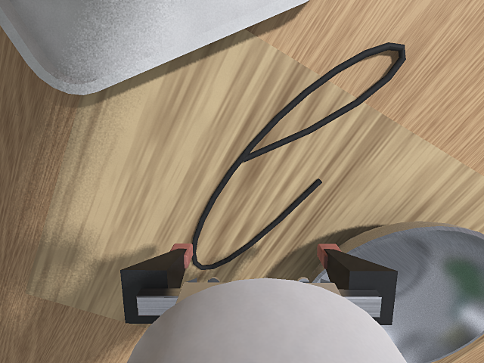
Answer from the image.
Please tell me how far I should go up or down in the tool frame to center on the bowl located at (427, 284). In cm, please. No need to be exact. down 7 cm
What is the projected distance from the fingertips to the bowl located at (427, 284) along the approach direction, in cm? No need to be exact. around 8 cm
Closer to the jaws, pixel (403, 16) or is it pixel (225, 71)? pixel (225, 71)
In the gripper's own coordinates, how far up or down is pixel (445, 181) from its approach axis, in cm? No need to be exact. up 3 cm
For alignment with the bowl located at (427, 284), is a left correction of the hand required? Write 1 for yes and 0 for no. 0
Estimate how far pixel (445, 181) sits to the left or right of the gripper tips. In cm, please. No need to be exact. right 14 cm
